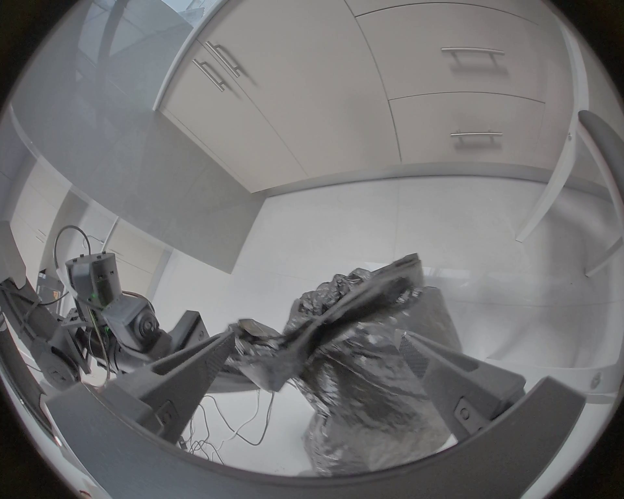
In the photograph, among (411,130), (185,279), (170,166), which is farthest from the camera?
(185,279)

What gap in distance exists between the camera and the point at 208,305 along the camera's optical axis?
2.815 feet

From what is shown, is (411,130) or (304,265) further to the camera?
(304,265)

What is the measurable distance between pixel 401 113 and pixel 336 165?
292 mm

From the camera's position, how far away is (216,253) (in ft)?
2.587

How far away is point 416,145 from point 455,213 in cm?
24.8

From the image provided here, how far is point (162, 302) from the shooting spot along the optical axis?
50.53 inches

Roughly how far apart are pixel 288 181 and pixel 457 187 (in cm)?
69.5

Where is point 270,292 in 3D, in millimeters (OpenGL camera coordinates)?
(-169, -174, -672)

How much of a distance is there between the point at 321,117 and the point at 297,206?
45.2 centimetres

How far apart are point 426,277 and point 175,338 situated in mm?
537

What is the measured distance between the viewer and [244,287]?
0.767 meters

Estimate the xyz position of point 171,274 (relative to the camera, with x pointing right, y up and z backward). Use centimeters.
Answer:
(-140.5, -24.7, -139.3)

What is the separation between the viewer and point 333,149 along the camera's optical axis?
0.528 meters

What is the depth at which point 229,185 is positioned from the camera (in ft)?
2.645

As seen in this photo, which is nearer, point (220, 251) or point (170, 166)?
point (170, 166)

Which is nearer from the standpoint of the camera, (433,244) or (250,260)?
(433,244)

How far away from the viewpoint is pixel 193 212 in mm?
670

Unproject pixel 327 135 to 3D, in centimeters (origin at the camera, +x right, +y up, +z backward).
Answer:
(5.1, 37.1, -48.2)

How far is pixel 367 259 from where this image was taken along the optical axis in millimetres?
528

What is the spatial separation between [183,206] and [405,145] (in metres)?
0.883

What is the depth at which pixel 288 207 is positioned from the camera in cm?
86.4

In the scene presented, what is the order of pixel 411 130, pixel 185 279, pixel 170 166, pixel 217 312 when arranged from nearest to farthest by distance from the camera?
pixel 411 130 < pixel 170 166 < pixel 217 312 < pixel 185 279
